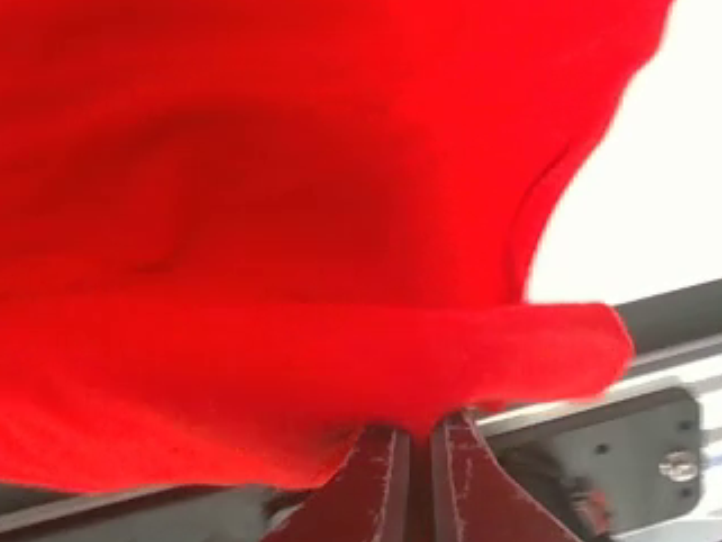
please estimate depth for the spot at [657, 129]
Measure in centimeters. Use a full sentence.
The spot at [657, 129] sits 34.5 cm from the camera.
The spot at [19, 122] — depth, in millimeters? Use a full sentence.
The distance from the camera to the spot at [19, 122] is 283 mm.
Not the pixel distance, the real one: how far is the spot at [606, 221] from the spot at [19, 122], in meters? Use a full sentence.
As the crow flies, the spot at [606, 221] to the spot at [19, 122] is 0.219 m.
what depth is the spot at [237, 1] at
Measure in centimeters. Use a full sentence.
Seen from the camera, the spot at [237, 1] lies at a depth of 27.9 cm.
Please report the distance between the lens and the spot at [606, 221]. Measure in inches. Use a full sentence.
The distance from the camera to the spot at [606, 221] is 13.9 in.
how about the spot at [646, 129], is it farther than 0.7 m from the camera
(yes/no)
No
